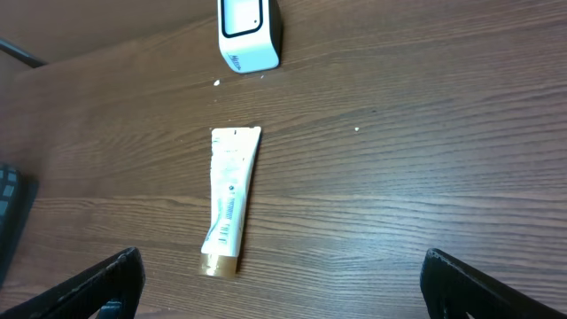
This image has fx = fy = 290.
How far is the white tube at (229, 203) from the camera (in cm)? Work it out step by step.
Actual span: about 21.6 cm
Edges: (223, 275), (236, 127)
Span in pixels = sqrt((236 - 223)^2 + (275 - 127)^2) = 149 px
Depth = focal length * actual span / span in pixels = 290 * 21.6 / 149 = 42.0 cm
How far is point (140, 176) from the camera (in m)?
0.511
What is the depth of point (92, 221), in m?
0.520
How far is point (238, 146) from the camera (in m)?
0.428
